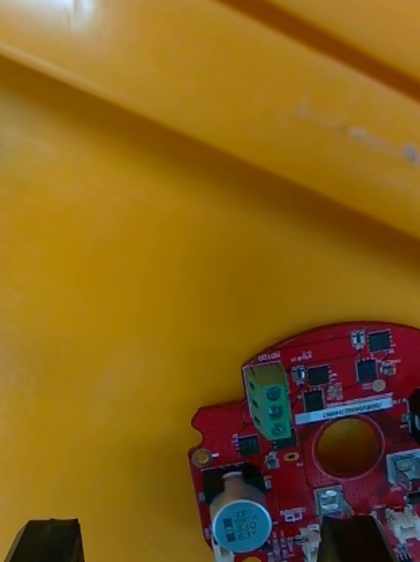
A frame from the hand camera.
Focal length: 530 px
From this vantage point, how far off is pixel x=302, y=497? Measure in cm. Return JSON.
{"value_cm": 15.5}
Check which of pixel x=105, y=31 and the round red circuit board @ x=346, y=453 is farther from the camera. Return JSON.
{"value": "round red circuit board @ x=346, y=453"}
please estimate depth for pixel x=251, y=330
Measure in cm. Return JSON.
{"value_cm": 14.6}
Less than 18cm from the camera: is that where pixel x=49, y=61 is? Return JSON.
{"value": true}
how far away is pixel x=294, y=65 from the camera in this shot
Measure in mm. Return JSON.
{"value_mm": 124}
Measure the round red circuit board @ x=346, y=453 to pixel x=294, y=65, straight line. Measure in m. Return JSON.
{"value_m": 0.109}
